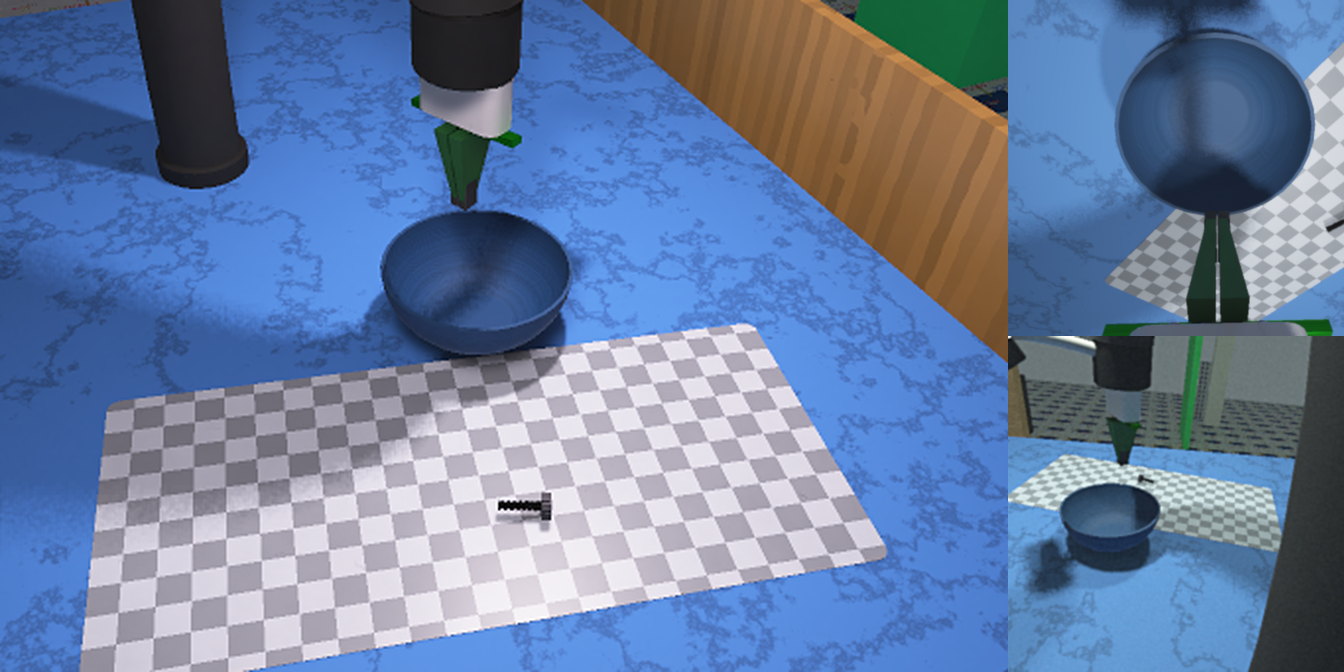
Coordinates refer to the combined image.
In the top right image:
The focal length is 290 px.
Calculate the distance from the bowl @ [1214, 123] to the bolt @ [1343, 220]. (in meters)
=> Around 0.199 m, point to point.
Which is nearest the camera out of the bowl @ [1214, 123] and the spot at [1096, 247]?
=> It looks like the bowl @ [1214, 123] is nearer.
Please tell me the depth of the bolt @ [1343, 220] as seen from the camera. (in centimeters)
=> Close to 32.0 cm.
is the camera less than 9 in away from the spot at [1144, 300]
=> No
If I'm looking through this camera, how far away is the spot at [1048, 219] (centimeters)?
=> 37.7 cm from the camera.
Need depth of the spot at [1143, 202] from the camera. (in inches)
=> It's about 13.7 in away.
